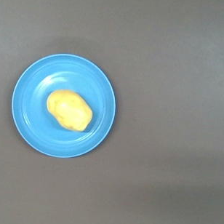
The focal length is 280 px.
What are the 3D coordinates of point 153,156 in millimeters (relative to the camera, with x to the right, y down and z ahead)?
(83, 89, 579)

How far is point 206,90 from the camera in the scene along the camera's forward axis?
58.0cm

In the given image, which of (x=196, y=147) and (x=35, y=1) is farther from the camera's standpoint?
(x=196, y=147)

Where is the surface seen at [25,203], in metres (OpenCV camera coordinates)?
(-0.182, 0.191, 0.561)

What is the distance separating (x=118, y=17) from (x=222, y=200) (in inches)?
16.68

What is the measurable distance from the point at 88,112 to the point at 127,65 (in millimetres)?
123

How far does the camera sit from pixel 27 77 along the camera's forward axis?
52.9 cm

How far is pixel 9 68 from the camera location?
539mm

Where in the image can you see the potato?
[69,110]

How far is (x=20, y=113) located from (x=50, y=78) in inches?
3.47

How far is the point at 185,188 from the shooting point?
590mm

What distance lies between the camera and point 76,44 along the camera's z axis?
549 millimetres

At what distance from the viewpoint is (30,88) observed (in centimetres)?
53.5

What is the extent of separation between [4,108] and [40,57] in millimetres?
125

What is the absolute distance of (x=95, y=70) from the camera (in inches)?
21.36

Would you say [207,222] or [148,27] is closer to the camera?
[148,27]

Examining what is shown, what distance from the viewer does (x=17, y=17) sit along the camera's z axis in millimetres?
534
